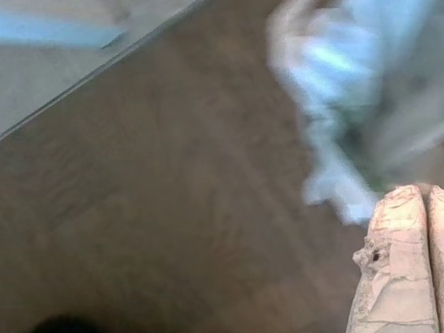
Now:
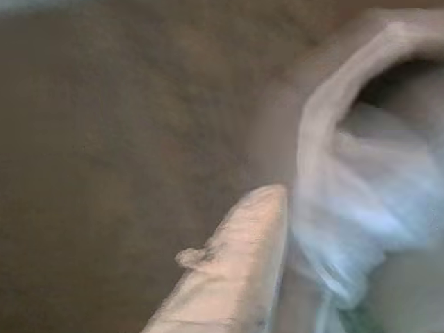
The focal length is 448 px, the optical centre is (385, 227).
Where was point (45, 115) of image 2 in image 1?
[135, 133]
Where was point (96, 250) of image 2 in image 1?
[192, 223]
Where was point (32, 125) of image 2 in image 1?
[129, 143]
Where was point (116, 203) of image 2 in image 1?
[196, 184]
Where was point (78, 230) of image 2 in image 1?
[176, 211]
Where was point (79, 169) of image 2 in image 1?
[166, 166]
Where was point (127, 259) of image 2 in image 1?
[214, 224]
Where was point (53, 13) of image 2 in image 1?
[123, 60]
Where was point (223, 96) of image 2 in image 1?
[247, 83]
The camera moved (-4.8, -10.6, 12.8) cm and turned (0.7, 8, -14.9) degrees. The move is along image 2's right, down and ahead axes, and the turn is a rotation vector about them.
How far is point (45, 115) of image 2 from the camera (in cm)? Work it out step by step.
Same point in image 1: (135, 133)
Lens distortion: too large to triangulate
Estimated depth ≈ 42.4 cm
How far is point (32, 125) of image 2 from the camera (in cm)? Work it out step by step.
Same point in image 1: (129, 143)
Lens distortion: too large to triangulate
Estimated depth ≈ 42.6 cm
